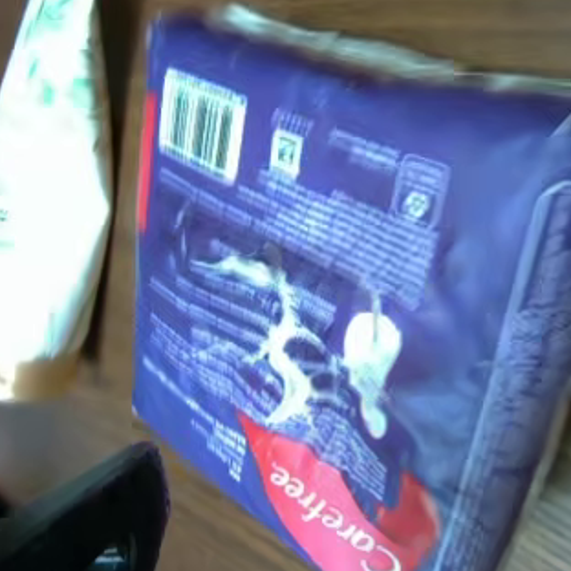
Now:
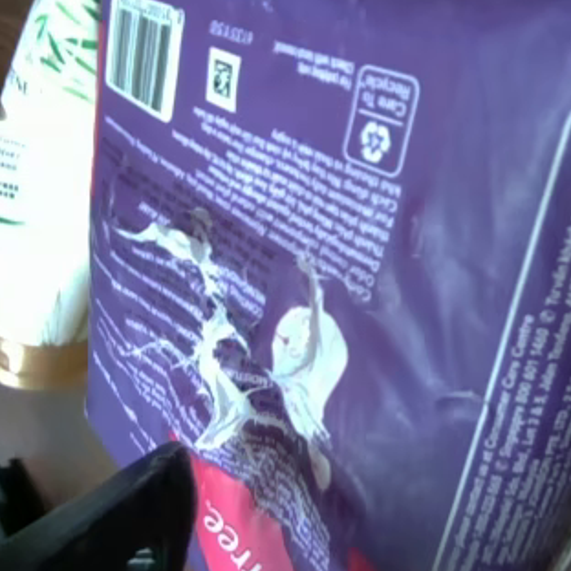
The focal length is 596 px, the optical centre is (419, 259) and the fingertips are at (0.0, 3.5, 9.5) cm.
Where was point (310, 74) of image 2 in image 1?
[364, 154]
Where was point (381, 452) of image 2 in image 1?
[430, 405]
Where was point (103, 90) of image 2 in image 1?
[156, 146]
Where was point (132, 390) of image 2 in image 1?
[196, 384]
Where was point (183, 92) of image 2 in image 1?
[248, 157]
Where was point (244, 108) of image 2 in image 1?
[307, 174]
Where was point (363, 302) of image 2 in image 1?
[414, 307]
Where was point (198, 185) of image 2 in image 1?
[268, 227]
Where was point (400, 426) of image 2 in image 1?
[444, 386]
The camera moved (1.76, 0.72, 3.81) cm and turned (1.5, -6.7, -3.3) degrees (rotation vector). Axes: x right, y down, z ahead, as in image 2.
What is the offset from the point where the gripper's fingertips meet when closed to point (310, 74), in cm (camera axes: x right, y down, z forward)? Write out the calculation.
In image 1: (364, 154)
Lens distortion: small
Corrected for the turn = (364, 154) rotated by (-1.5, 6.7, 3.3) degrees = (440, 169)
Parallax in x = 440 − 310 = 130 px
Pixels from centre = 440 − 419 = 21 px
Depth = (focal length × move right − pixels from centre × move ahead) ÷ parallax = (596 × 1.76 − 21 × 3.81) ÷ 130 = (1048.96 − 80.01) ÷ 130 = 968.95 ÷ 130 = 7.5 cm
Right of the camera = (x − centre x) × depth ÷ focal length = (310 − 419) × 7.5 ÷ 596 = -1.4 cm
Down from the camera = (y − centre y) × depth ÷ focal length = (74 − 259) × 7.5 ÷ 596 = -2.3 cm
Offset = (right, down, depth) − fingertips = (-1.4, -2.3, 7.5) − (0.0, 3.5, 9.5) = (-1.4, -5.8, -2.0) cm
If I closed now, would that point be between the fingertips? no
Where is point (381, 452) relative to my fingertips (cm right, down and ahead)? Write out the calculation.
In image 1: (430, 405)
Lens distortion: small
Corrected for the turn = (430, 405) rotated by (-1.5, 6.7, 3.3) degrees = (491, 425)
Parallax in x = 491 − 381 = 110 px
Pixels from centre = 491 − 419 = 72 px
Depth = (focal length × move right − pixels from centre × move ahead) ÷ parallax = (596 × 1.76 − 72 × 3.81) ÷ 110 = (1048.96 − 274.32) ÷ 110 = 774.64 ÷ 110 = 7.0 cm
Right of the camera = (x − centre x) × depth ÷ focal length = (381 − 419) × 7.0 ÷ 596 = -0.4 cm
Down from the camera = (y − centre y) × depth ÷ focal length = (452 − 259) × 7.0 ÷ 596 = 2.3 cm
Offset = (right, down, depth) − fingertips = (-0.4, 2.3, 7.0) − (0.0, 3.5, 9.5) = (-0.4, -1.2, -2.5) cm
If I closed now, would that point be between the fingertips? no
